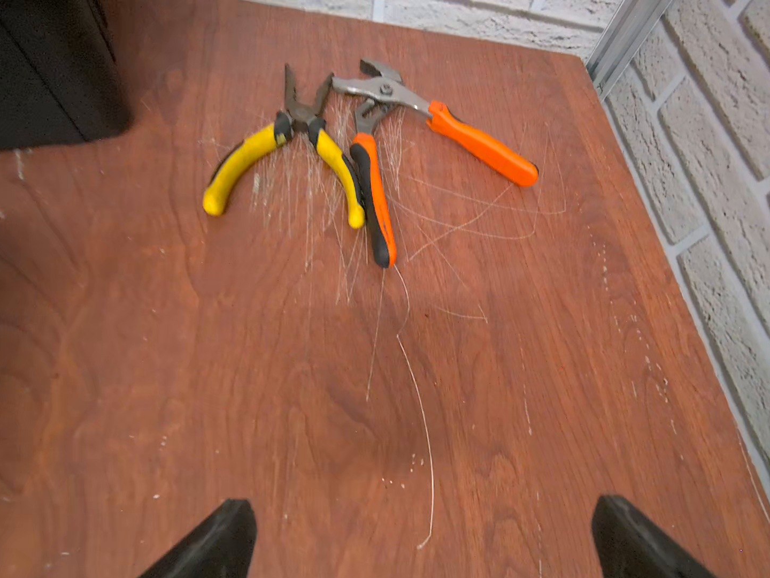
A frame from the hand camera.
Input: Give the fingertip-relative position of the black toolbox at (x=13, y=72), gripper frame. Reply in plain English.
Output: To bring the fingertips to the black toolbox at (x=13, y=72), the gripper must move 0.226 m to the left, 0.112 m up and 0.163 m forward.
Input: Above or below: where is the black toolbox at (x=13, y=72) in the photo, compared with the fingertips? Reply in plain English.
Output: In the photo, the black toolbox at (x=13, y=72) is above the fingertips.
